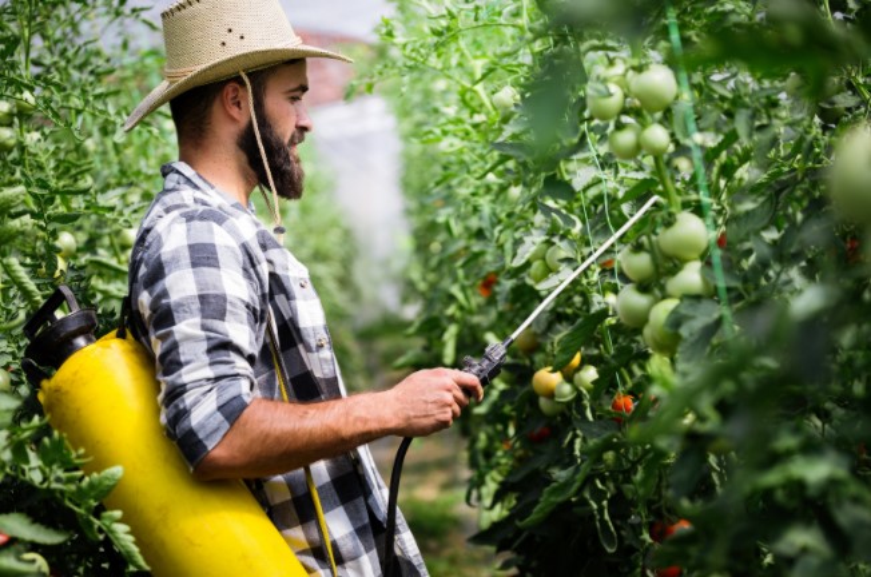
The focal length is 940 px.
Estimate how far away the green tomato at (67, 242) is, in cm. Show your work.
Edges: (66, 231), (66, 257)
Actual size ≈ 5.2 cm
Size in the image = 257 - 231 = 26 px
Distance from the camera = focal length * actual size / size in the image = 940 * 5.2 / 26 = 188.0 cm
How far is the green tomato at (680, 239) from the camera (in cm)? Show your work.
Edges: (657, 237), (708, 237)
Actual size ≈ 5.7 cm
Size in the image = 708 - 657 = 51 px
Distance from the camera = focal length * actual size / size in the image = 940 * 5.7 / 51 = 105.1 cm
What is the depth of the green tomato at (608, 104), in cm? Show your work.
Edges: (607, 82), (607, 121)
Actual size ≈ 4.5 cm
Size in the image = 121 - 82 = 39 px
Distance from the camera = focal length * actual size / size in the image = 940 * 4.5 / 39 = 108.5 cm
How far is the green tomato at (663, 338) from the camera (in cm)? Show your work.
Edges: (642, 332), (678, 343)
Actual size ≈ 4.3 cm
Size in the image = sqrt((678 - 642)^2 + (343 - 332)^2) = 38 px
Distance from the camera = focal length * actual size / size in the image = 940 * 4.3 / 38 = 106.4 cm
